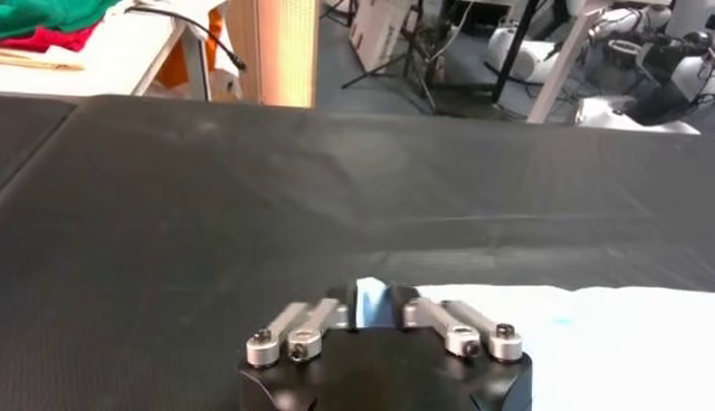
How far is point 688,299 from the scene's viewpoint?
0.258 m

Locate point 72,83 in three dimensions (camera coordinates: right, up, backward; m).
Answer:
(-0.288, 0.125, -0.366)

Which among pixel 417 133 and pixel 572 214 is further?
pixel 417 133

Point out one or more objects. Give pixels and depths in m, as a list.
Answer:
- blue T-shirt (603, 334): 0.230 m

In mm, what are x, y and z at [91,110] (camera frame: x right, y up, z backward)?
(-243, 88, -330)

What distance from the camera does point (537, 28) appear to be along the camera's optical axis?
2657 millimetres

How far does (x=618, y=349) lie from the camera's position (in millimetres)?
224

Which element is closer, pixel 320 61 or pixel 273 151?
pixel 273 151

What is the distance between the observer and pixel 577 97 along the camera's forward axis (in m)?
2.581

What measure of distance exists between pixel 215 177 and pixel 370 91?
207.8 cm

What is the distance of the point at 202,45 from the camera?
2.692 ft

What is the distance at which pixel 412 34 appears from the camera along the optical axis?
6.529 ft

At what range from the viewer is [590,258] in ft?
0.920

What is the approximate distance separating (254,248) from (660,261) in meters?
0.314

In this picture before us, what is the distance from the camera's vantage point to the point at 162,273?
0.222 m

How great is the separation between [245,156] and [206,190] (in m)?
0.050

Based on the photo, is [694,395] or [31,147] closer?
[694,395]

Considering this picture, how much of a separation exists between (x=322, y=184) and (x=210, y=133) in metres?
0.118
